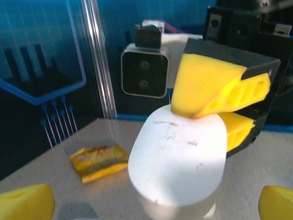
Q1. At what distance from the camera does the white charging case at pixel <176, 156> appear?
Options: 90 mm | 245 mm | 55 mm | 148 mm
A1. 90 mm

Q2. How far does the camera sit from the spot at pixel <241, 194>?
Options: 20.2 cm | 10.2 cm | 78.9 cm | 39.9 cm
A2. 39.9 cm

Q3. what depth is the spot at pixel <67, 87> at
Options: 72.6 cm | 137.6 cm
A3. 72.6 cm

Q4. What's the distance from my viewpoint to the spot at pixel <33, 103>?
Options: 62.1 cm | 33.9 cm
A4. 62.1 cm

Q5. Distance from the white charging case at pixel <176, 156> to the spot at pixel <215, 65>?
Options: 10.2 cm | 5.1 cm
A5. 5.1 cm

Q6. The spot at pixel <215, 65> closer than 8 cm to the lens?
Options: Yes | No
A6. No

